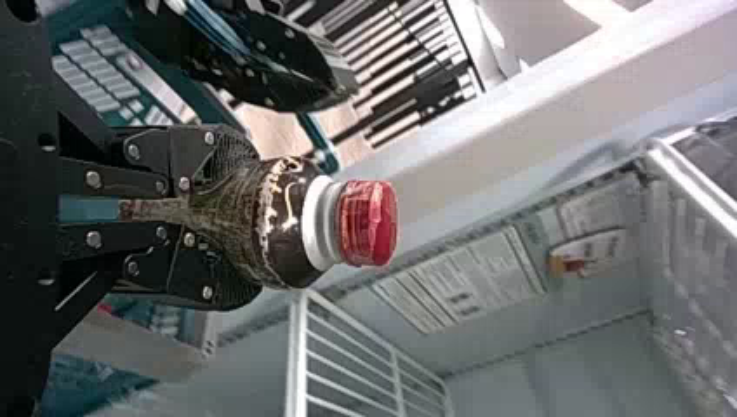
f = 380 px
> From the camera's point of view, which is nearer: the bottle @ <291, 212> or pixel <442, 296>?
The bottle @ <291, 212>.
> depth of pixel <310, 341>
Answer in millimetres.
Roughly 311 mm.
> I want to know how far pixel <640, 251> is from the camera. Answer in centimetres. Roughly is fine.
Roughly 36 cm.
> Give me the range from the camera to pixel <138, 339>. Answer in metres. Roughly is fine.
Roughly 0.23 m.
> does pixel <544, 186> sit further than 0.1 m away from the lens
Yes.
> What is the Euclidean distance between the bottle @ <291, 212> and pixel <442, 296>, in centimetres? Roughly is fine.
Roughly 28 cm.
